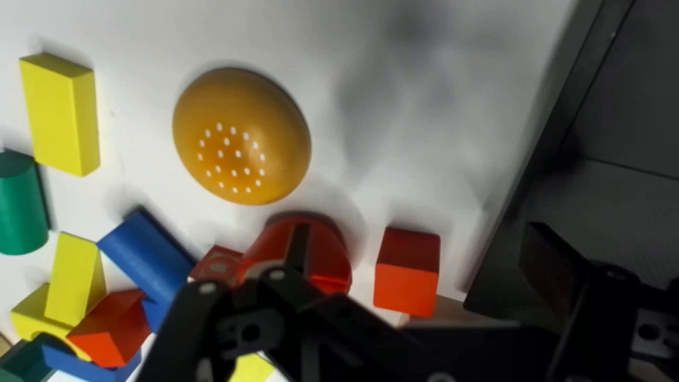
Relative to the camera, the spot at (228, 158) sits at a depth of 17 cm.
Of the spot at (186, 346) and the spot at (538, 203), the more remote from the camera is the spot at (538, 203).
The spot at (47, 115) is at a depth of 19 cm.
